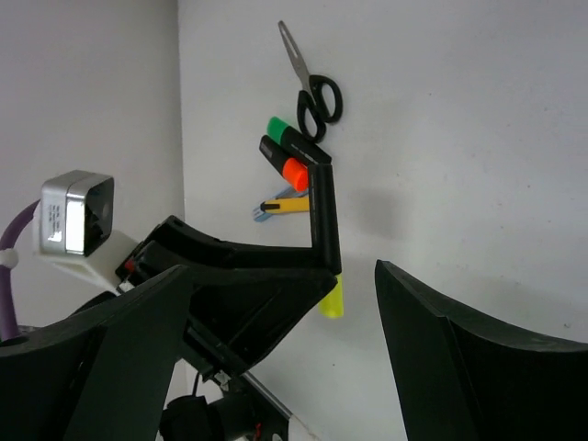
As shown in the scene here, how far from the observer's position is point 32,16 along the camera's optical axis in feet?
1.925

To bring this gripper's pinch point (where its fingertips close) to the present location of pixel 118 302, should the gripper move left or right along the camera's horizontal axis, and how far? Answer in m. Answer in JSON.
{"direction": "left", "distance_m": 0.044}

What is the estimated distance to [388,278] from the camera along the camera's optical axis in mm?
130

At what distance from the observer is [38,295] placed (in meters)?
0.636

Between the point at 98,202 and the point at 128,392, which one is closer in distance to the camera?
the point at 128,392

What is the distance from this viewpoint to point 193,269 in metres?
0.210

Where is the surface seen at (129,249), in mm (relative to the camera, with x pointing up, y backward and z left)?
(-17, -228, 105)

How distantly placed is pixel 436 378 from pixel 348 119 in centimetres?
29.1

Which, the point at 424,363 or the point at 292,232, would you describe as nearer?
the point at 424,363

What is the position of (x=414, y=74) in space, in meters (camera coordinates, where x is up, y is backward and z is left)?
(0.116, -0.282, -0.093)

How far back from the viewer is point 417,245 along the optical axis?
0.969 feet

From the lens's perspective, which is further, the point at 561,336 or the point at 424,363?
the point at 561,336

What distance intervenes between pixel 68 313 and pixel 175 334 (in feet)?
2.203

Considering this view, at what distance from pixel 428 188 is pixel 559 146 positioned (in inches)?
3.55

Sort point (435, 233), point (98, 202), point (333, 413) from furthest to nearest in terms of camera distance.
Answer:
point (333, 413), point (435, 233), point (98, 202)

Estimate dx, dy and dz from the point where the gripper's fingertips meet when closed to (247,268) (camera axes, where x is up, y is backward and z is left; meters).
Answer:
(-0.011, -0.089, 0.026)

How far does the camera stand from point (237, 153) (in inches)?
20.69

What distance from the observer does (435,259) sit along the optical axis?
0.284 meters

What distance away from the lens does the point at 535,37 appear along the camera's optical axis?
8.43 inches

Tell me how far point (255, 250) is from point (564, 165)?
0.195 meters

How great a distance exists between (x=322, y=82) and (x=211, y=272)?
23.5 cm

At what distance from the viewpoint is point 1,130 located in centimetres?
58.0

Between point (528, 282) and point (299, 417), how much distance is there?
34.6 centimetres

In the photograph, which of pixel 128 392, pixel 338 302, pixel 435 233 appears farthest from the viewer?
pixel 435 233

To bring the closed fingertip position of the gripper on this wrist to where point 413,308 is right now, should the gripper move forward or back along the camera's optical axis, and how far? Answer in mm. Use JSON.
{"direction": "back", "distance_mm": 48}

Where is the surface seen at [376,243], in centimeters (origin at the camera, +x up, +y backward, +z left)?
(-1.8, -33.1, -7.3)

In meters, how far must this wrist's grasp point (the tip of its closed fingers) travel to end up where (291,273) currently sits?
0.084
